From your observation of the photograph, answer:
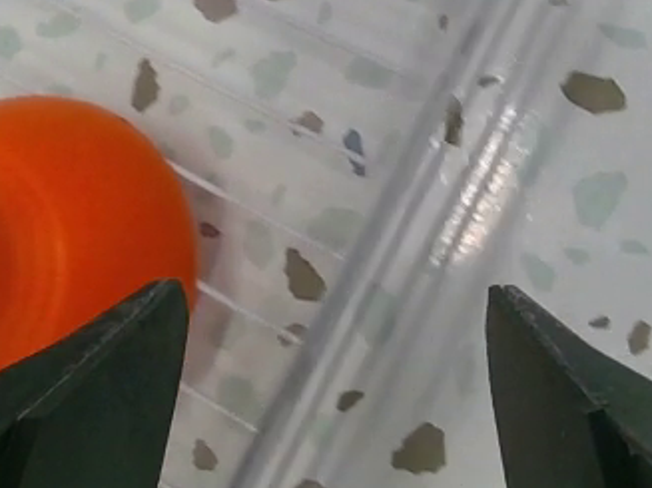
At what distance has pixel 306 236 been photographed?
270 millimetres

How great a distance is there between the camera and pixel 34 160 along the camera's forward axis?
0.217m

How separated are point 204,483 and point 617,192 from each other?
171 millimetres

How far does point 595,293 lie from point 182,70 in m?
0.163

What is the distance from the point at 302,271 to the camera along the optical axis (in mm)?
270

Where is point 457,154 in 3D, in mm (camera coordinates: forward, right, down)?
(254, 44, -30)

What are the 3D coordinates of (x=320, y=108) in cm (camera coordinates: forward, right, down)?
(26.8, -0.2, -4.7)

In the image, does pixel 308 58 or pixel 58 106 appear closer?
pixel 58 106

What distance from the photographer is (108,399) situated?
0.108m

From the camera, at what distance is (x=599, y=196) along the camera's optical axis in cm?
24.1

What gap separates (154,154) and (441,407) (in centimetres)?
12.3

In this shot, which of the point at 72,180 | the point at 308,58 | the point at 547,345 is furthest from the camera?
the point at 308,58

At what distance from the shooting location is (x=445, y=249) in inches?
10.06

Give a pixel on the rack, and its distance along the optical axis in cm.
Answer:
(399, 182), 26.0 cm

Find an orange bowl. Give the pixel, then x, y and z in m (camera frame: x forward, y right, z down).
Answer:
(6,245), at (0.209, -0.083, 0.000)

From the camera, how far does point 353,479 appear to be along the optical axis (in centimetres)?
26.5

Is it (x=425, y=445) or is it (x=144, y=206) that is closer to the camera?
(x=144, y=206)

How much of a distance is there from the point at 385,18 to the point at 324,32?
2.2cm

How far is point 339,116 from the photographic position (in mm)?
266
